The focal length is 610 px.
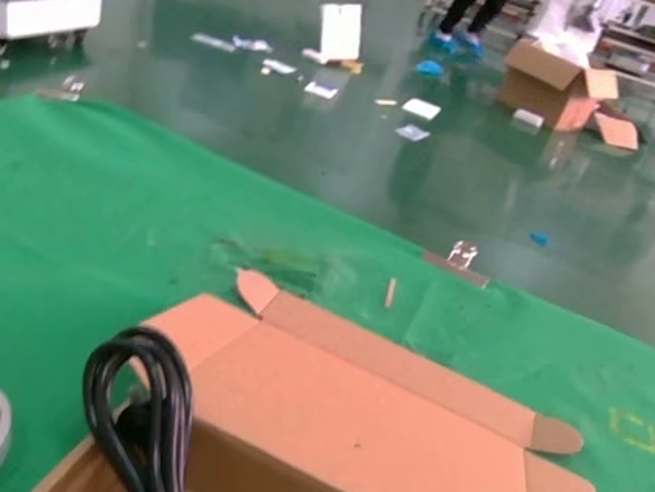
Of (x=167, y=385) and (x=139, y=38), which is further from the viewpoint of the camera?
(x=139, y=38)

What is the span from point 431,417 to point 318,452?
0.13 meters

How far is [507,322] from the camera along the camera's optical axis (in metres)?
0.61

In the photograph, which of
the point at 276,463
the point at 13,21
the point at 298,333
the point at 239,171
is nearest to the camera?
the point at 276,463

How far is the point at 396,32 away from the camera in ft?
17.75

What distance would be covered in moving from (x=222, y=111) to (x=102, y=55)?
751mm

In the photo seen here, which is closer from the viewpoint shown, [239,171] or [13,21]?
[239,171]

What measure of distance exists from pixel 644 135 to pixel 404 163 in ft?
9.01

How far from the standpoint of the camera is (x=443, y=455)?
0.40 metres

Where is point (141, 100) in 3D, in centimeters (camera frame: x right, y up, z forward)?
(-86.1, 66.7, 282.8)

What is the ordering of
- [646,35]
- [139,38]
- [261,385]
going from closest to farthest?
[261,385]
[139,38]
[646,35]

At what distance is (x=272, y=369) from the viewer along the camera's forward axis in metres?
0.43

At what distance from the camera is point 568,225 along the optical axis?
122.31 inches

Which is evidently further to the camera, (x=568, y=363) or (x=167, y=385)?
(x=568, y=363)

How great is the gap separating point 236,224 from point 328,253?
9.8 cm

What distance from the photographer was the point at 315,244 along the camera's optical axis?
634 mm

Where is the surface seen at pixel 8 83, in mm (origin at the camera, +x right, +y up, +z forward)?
(-1317, 670, 2497)

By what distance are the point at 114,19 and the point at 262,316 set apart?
146.95 inches

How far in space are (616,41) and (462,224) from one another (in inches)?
168.80

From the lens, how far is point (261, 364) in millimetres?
429

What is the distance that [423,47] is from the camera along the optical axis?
5.25 metres

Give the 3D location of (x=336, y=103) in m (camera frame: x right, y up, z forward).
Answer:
(0.044, 0.811, 3.595)

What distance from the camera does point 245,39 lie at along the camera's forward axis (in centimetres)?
411.6
